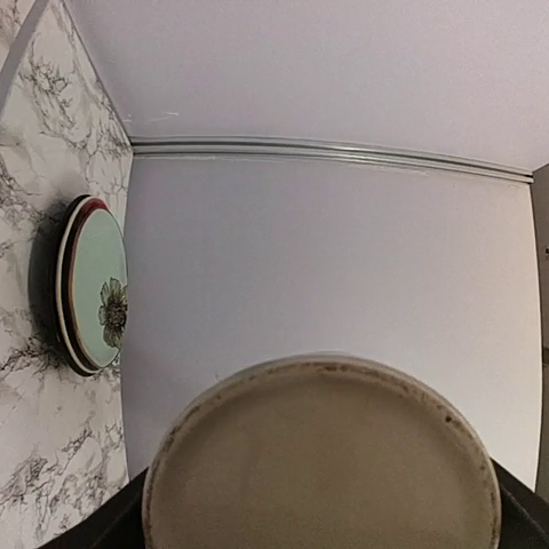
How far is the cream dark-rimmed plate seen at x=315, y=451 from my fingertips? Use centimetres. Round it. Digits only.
3
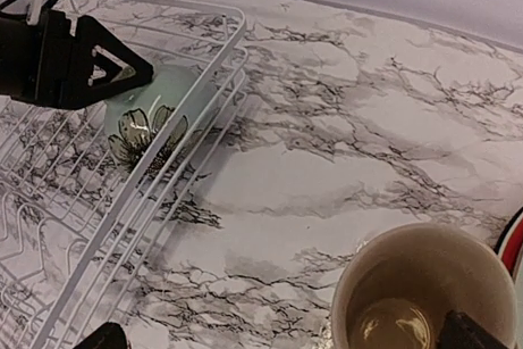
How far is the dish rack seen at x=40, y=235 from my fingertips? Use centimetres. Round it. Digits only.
37
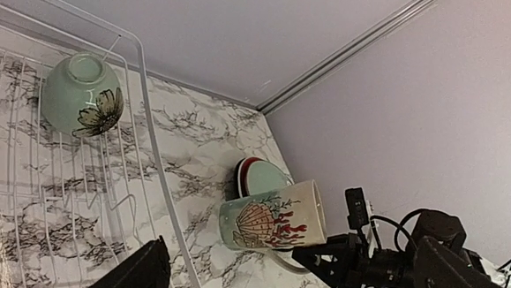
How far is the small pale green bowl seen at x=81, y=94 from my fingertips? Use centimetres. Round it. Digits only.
32
